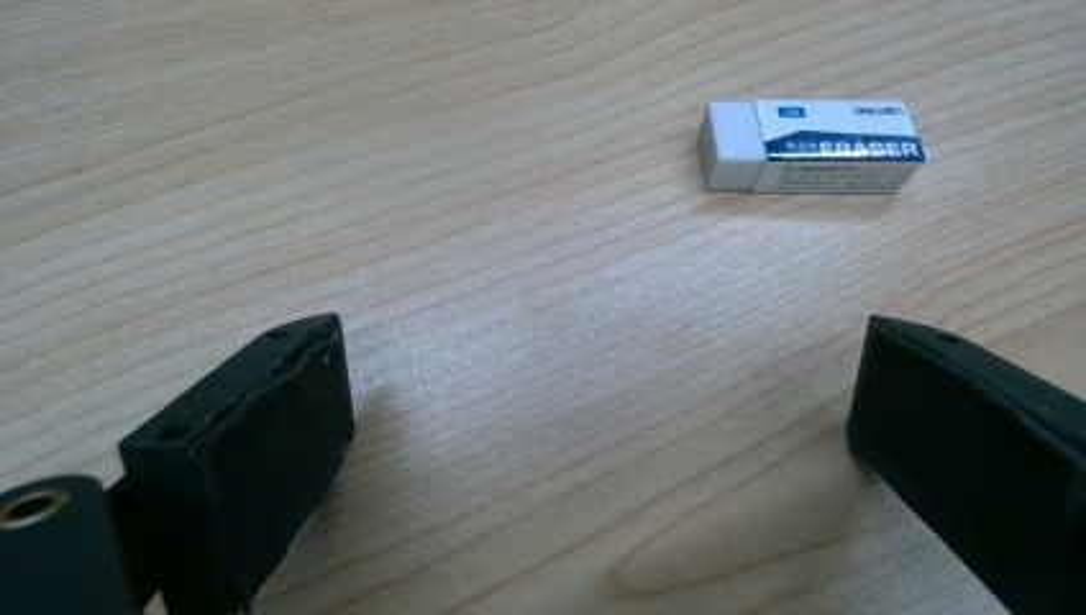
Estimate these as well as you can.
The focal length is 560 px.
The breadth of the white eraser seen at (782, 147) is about 1.9 centimeters.
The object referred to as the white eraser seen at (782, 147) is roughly 4.5 centimeters long.
